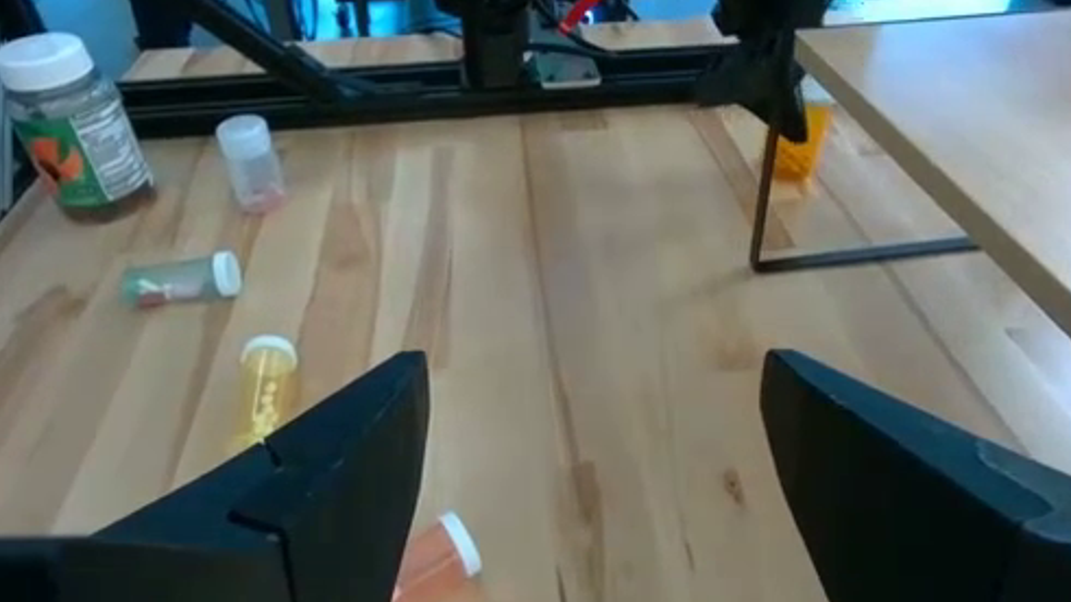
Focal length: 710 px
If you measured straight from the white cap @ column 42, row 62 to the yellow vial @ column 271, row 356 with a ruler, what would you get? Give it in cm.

25

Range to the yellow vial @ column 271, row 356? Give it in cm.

36

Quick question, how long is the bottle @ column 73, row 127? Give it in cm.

12

